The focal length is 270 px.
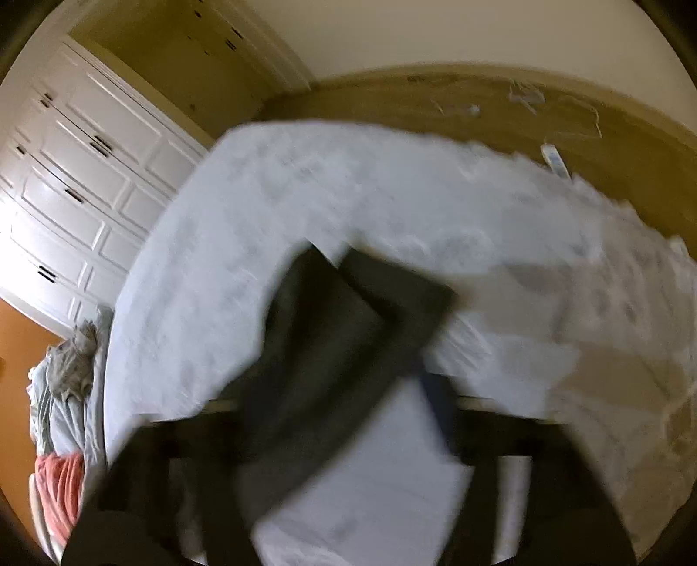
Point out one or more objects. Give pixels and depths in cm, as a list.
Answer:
- pants [340,340]: 19.3 cm

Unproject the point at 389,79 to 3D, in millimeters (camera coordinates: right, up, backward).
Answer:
(286, 1393, -1432)

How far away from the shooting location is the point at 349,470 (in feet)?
0.480

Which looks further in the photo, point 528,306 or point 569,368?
point 528,306

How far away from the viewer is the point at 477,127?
801 mm

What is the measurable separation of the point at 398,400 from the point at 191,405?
0.276 meters

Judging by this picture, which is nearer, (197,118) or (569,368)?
(569,368)

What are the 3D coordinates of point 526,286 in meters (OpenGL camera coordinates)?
(0.110, -0.003, -0.140)

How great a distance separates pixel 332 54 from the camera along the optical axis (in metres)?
1.601

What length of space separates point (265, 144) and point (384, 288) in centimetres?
55.5

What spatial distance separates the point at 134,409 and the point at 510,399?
68.2 cm

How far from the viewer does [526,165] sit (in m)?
0.173

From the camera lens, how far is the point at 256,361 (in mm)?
235

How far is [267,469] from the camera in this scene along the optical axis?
0.569 feet

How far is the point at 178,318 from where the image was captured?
1.338ft

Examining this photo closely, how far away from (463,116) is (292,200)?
949 millimetres

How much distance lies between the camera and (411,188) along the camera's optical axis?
232 millimetres

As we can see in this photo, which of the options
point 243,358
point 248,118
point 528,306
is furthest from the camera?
point 248,118
